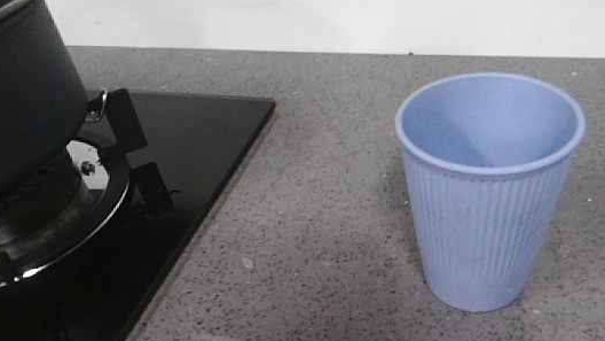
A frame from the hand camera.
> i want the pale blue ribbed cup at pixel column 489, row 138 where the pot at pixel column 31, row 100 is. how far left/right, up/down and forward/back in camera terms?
left by 24.8 centimeters, up by 2.5 centimeters, forward by 2.3 centimeters
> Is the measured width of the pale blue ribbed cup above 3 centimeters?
yes
